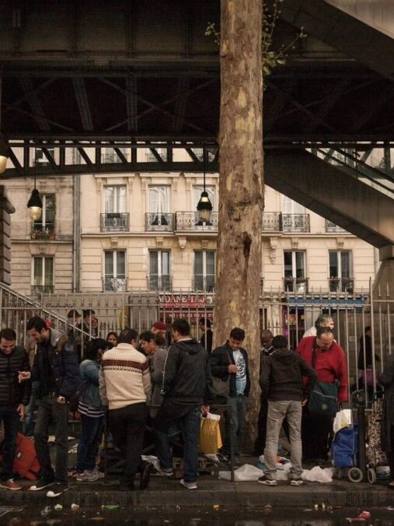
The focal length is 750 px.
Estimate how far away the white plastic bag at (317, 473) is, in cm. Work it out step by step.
Edge pixels: (302, 472), (332, 476)
True size ≈ 36.1 cm
Apparent size = √((332 - 302)² + (476 - 472)²) = 30 px
Distance from the camera = focal length × true size / apparent size = 750 × 36.1 / 30 = 902.5 cm
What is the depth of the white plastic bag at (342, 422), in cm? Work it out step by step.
Edge pixels: (350, 408), (334, 433)
True size ≈ 34.4 cm
Apparent size = √((350 - 334)² + (433 - 408)²) = 30 px
Distance from the camera = focal length × true size / apparent size = 750 × 34.4 / 30 = 860.0 cm
